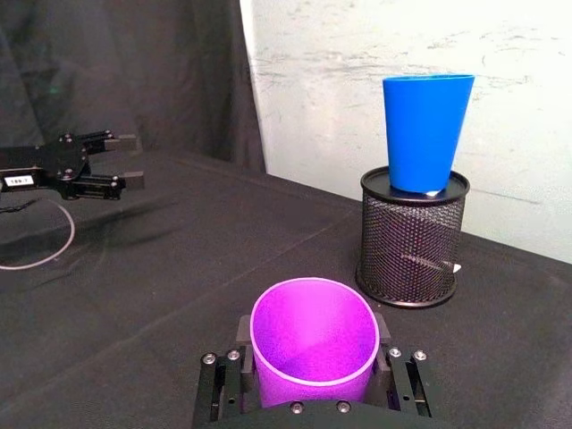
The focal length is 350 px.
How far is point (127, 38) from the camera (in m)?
0.759
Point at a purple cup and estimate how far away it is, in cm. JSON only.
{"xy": [315, 331], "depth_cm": 16.9}
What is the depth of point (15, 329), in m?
0.296
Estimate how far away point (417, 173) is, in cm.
26.2
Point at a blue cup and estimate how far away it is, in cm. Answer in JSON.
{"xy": [425, 106], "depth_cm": 23.5}
